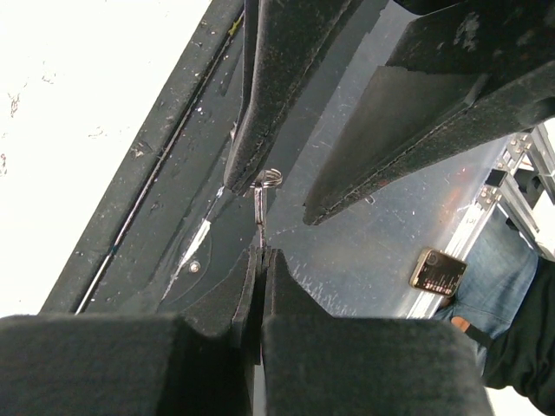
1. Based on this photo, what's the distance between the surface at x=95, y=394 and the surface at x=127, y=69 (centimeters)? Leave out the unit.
28.9
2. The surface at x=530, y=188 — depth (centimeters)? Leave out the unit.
71.0
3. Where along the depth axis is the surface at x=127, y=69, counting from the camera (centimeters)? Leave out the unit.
26.5
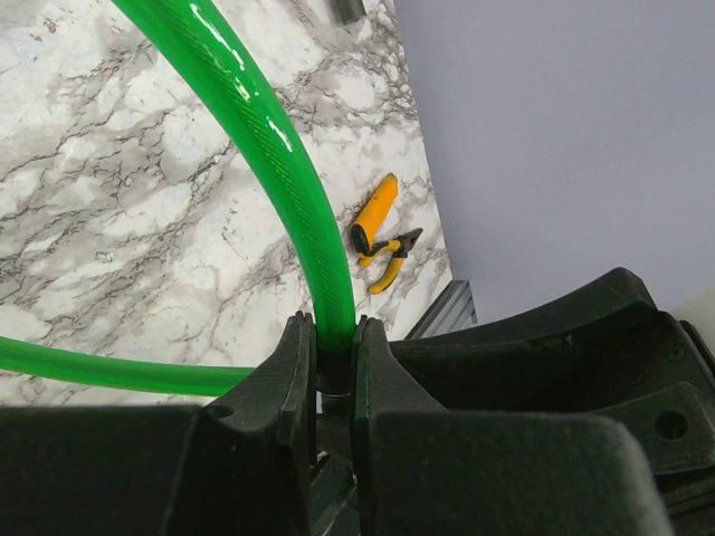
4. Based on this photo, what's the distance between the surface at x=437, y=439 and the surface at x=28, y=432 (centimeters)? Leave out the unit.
3.0
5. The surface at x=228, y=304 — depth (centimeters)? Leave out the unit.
37.8
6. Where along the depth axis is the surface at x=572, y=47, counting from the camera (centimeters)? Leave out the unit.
53.8
